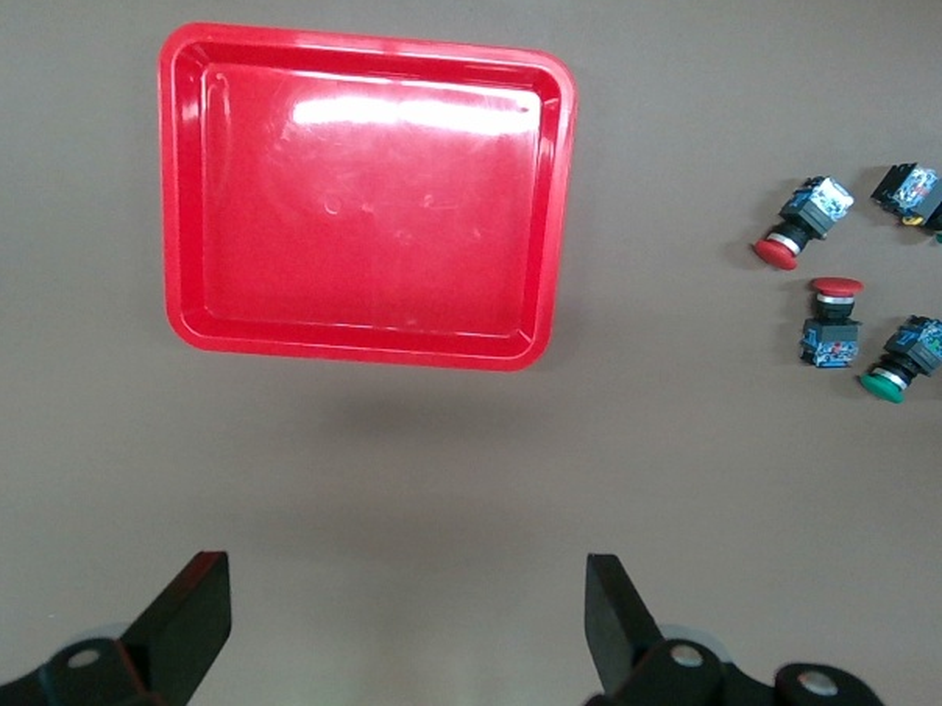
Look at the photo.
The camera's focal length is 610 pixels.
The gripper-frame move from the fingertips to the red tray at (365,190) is 6.1 cm to the left, 15.8 cm up and 37.2 cm forward.
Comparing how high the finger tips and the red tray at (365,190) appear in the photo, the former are lower.
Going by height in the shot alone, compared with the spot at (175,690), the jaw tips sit higher.
